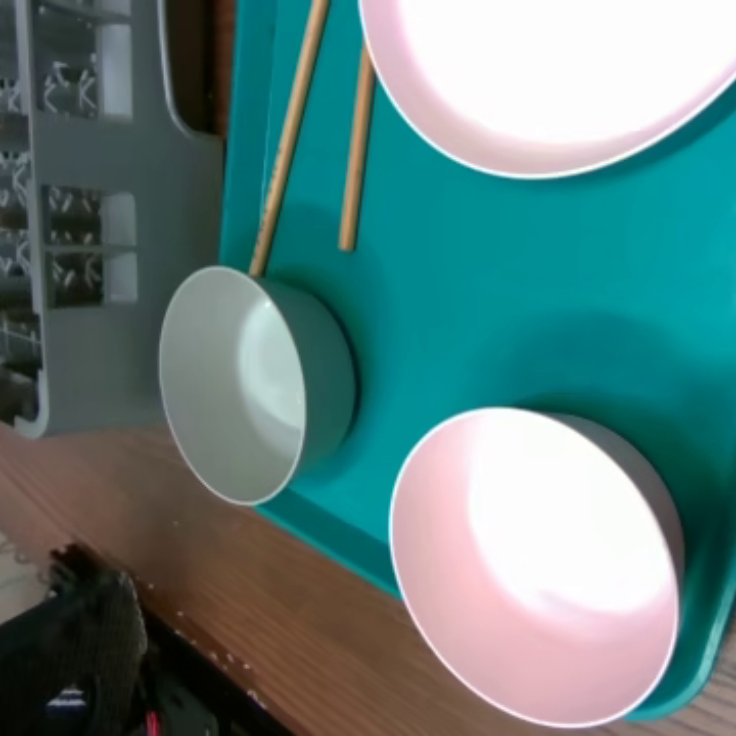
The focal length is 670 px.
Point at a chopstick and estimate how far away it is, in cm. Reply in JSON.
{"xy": [262, 238], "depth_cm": 36.5}
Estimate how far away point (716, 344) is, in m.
0.24
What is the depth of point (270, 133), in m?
0.36
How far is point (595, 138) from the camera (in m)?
0.25
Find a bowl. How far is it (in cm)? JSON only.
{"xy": [258, 375], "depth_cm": 38.4}
